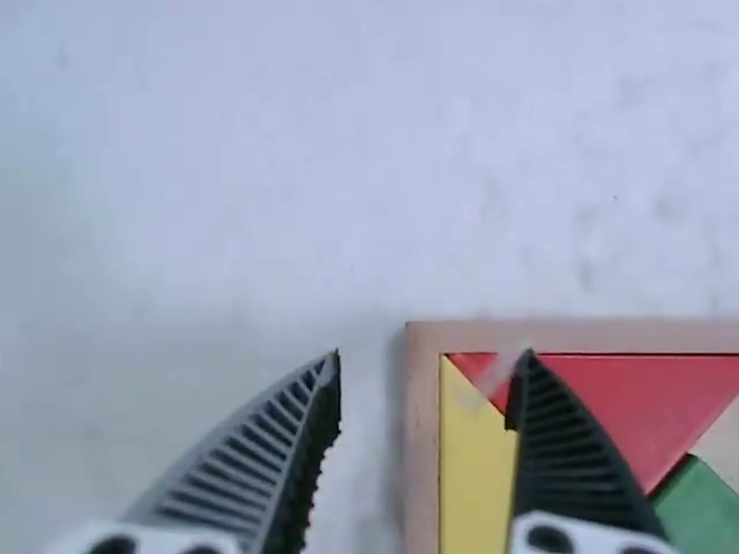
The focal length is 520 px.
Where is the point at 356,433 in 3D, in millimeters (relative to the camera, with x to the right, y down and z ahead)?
(-4, 47, 159)

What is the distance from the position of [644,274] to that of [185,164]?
0.499ft

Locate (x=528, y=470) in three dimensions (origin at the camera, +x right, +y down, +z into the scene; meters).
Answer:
(0.028, 0.034, 0.092)

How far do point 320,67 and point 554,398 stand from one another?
130 millimetres

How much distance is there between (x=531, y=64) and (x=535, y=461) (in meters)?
0.136

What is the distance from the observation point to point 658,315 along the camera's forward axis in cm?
16.4

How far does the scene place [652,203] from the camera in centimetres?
16.9

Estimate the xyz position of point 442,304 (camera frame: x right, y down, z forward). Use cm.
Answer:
(2.3, 0.8, 16.5)

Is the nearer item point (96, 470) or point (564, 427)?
point (564, 427)

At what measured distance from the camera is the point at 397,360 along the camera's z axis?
0.162 metres

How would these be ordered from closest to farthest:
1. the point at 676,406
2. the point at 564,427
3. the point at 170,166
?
the point at 564,427
the point at 676,406
the point at 170,166

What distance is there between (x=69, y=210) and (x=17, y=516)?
3.73 inches

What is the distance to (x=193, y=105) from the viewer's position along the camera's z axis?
0.175m

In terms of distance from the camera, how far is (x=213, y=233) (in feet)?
0.552

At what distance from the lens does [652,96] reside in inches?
6.87

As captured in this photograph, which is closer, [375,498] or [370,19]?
[375,498]

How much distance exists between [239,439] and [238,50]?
136 millimetres

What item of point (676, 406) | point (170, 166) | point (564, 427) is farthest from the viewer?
point (170, 166)

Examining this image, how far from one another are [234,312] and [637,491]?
0.120 meters

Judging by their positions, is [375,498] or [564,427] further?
[375,498]

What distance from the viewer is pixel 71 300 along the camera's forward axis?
0.165m

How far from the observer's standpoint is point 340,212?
6.66 inches

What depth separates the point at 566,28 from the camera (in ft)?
0.585
